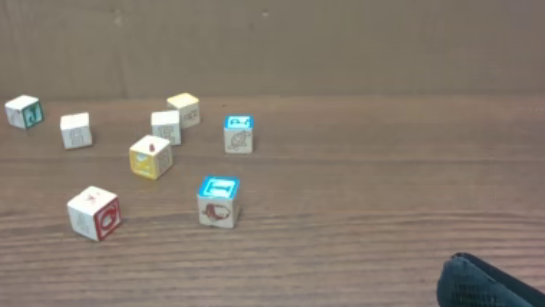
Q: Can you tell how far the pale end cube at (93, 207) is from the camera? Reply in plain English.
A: Roughly 37.6 centimetres.
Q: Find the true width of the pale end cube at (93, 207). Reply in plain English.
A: Roughly 4.5 centimetres.
